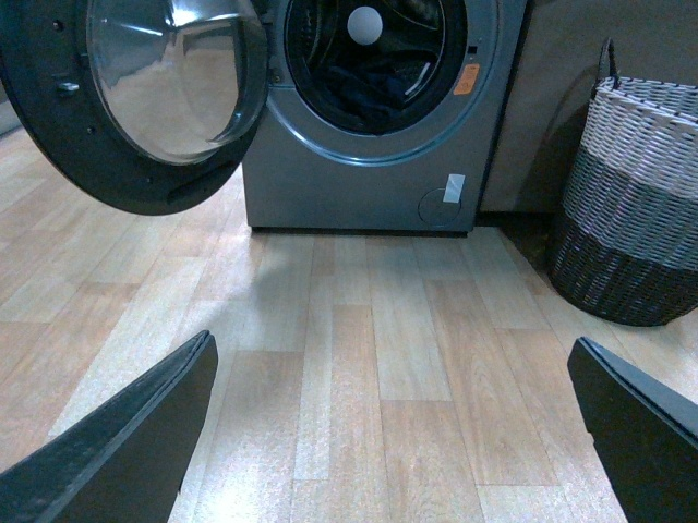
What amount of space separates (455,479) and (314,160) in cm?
74.6

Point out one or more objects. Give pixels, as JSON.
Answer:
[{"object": "clothes", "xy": [371, 93]}]

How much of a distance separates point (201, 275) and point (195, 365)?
98.2 cm

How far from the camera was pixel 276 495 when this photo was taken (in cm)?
60.2

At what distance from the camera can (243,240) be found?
115.7cm

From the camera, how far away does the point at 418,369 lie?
810 millimetres

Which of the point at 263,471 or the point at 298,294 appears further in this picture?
the point at 298,294

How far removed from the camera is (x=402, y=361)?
826 mm

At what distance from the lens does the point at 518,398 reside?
76.8 centimetres

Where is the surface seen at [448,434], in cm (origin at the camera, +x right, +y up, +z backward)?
(16.2, -26.9, -70.1)

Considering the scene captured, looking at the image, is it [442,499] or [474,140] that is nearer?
[442,499]

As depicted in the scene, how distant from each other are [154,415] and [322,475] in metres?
0.620

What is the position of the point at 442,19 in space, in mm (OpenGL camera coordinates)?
(201, 533, -925)

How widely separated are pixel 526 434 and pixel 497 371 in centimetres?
13.6

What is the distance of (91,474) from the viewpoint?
0.061m

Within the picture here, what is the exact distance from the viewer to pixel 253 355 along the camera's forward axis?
0.817 metres

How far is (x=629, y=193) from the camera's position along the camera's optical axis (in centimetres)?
82.5
